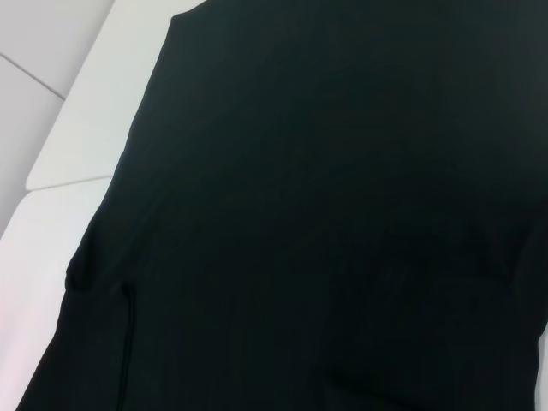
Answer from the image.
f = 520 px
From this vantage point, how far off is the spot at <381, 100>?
434 mm
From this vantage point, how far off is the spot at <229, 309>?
419 mm
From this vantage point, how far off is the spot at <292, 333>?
371 mm
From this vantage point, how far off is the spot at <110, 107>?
770 mm
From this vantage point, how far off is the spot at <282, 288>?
396 mm
